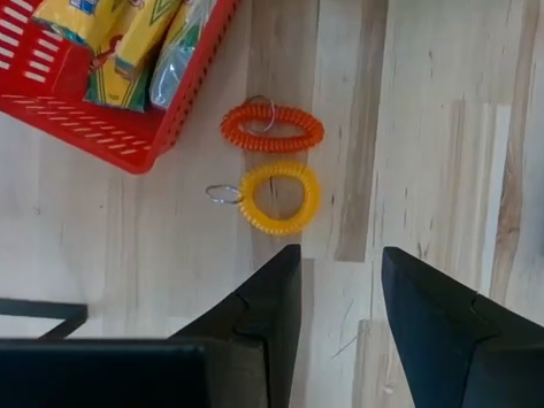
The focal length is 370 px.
Question: If you ran np.fliplr on the photo, which side would the red basket at [17, 68] appear on, left or right?
Answer: right

Question: Which sideways direction, left or right, would not bring the gripper nearer to the orange coil at [250, 113] as the camera sees it?
Answer: right

